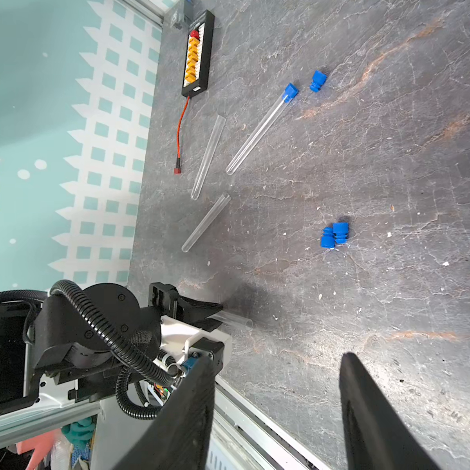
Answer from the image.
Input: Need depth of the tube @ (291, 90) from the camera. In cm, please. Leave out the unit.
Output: 35.7
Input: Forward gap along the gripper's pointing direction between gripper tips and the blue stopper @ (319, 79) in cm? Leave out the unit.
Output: 30.7
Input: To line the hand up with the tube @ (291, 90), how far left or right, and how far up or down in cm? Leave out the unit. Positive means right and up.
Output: (2.1, 8.4)
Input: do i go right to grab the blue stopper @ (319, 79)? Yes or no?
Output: yes
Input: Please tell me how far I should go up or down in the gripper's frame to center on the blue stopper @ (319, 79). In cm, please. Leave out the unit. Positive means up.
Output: 9.6
